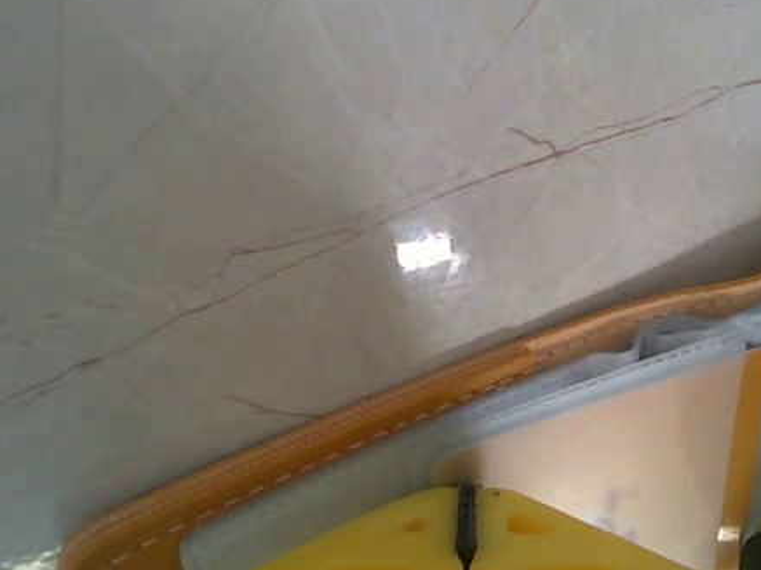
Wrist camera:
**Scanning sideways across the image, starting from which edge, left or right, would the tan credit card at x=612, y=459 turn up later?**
left

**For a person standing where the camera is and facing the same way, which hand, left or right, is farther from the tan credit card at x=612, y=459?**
left

